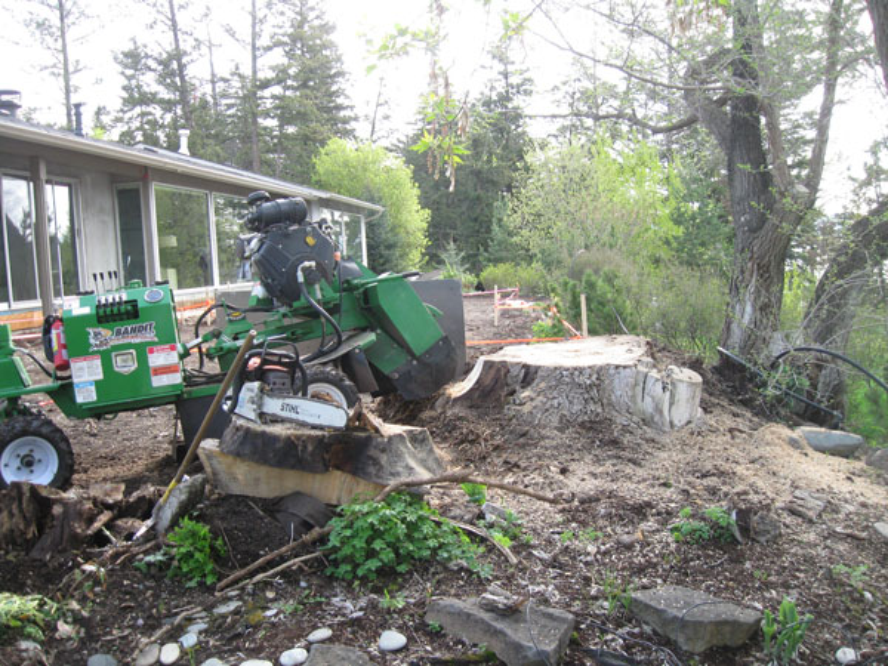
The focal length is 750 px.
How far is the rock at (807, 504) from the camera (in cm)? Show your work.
Endpoints: (789, 498), (821, 514)
True span ≈ 20.1 cm
Span in the image = √((821 - 789)² + (514 - 498)²) = 36 px
Depth = focal length × true span / span in the image = 750 × 20.1 / 36 = 418.8 cm
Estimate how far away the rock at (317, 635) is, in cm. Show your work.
Endpoints: (306, 639), (332, 631)
True span ≈ 10.2 cm
Span in the image = √((332 - 306)² + (639 - 631)²) = 27 px
Depth = focal length × true span / span in the image = 750 × 10.2 / 27 = 283.3 cm
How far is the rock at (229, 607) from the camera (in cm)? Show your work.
Endpoints: (212, 613), (243, 602)
True span ≈ 13.1 cm
Span in the image = √((243 - 212)² + (613 - 602)²) = 33 px
Depth = focal length × true span / span in the image = 750 × 13.1 / 33 = 297.7 cm
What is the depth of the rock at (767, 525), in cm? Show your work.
Endpoints: (764, 511), (764, 543)
True span ≈ 15.7 cm
Span in the image = 543 - 511 = 32 px
Depth = focal length × true span / span in the image = 750 × 15.7 / 32 = 368.0 cm
